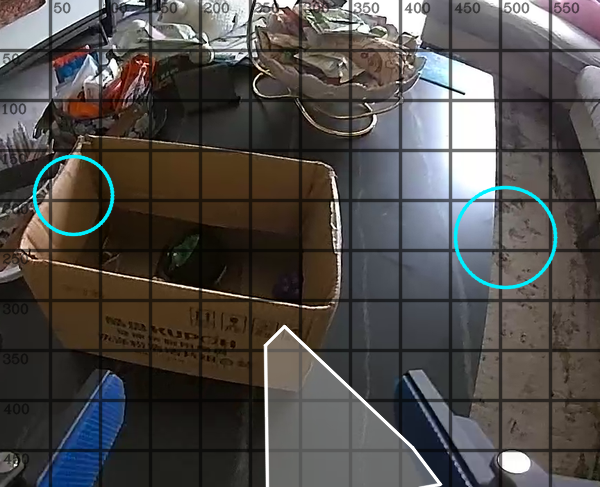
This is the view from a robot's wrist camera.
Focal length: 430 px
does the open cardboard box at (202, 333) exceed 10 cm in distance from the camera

yes

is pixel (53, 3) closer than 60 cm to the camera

no

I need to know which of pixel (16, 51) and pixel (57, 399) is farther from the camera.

pixel (16, 51)

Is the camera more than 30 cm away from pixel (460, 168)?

yes

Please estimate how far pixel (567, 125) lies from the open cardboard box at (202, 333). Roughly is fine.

199 cm

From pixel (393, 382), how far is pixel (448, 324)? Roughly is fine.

10 cm

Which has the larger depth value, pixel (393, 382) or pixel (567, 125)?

pixel (567, 125)

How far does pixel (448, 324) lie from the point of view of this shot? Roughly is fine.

46 cm

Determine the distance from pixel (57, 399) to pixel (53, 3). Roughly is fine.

156 cm

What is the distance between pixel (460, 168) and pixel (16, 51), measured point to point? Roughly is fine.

151 cm

